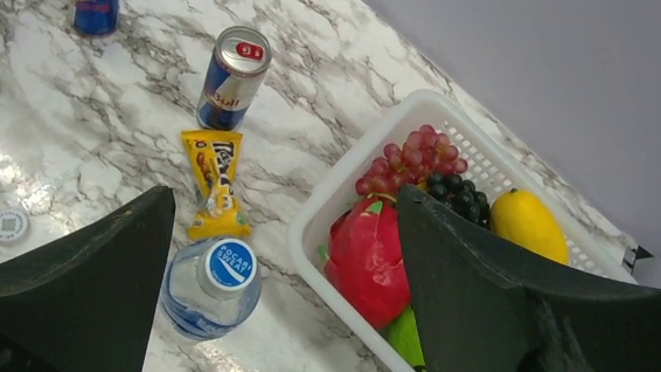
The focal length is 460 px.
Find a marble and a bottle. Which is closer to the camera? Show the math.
Marble: at (54, 124), depth ≈ 46.1 cm
Bottle: at (211, 284), depth ≈ 25.0 cm
Compare the depths: 25.0 < 46.1
Answer: bottle
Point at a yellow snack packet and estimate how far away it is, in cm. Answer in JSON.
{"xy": [211, 150], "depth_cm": 47.4}
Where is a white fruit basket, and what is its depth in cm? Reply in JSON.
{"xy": [494, 173], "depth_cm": 51.4}
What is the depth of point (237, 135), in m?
0.507
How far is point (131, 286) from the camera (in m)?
0.113
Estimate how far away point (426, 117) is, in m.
0.512
